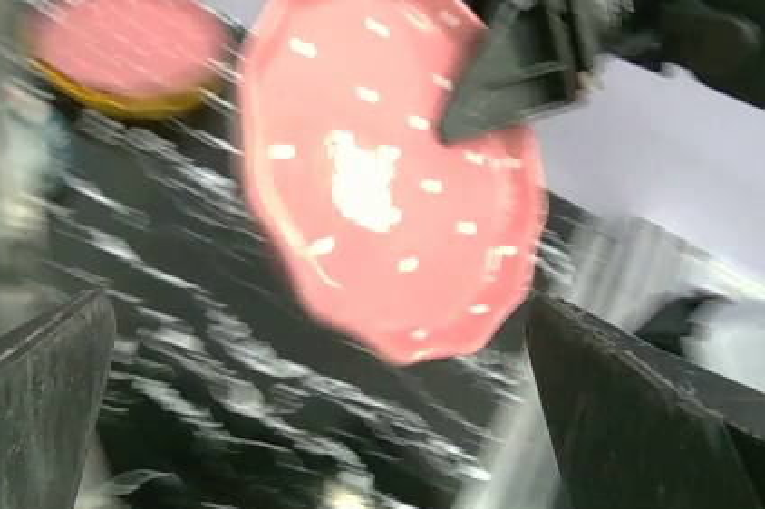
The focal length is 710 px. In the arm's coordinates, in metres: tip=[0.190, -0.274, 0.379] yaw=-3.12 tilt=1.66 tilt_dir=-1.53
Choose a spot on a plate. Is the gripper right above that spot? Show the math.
Plate: pixel (401, 234)
Where the gripper would land: below the image
Offset right in the image ~ 0.064 m
Offset up in the image ~ 0.159 m
Image right, in the arm's axes = (cos(yaw), sin(yaw)) = (cos(-3.12), sin(-3.12)) = (-1.000, -0.022)
Image up, in the arm's axes = (-sin(yaw), cos(yaw)) = (0.022, -1.000)
Move = offset right * image right + offset up * image up = 0.064 * (-1.000, -0.022) + 0.159 * (0.022, -1.000) = (-0.061, -0.160) m
Target = tip + move = (0.190, -0.274) + (-0.061, -0.160) = (0.129, -0.434) m
Length of the move = sqrt((-0.061)**2 + (-0.160)**2) = 0.171 m
Lined up (within 0.02 m)? 0.171 >= 0.02, so no
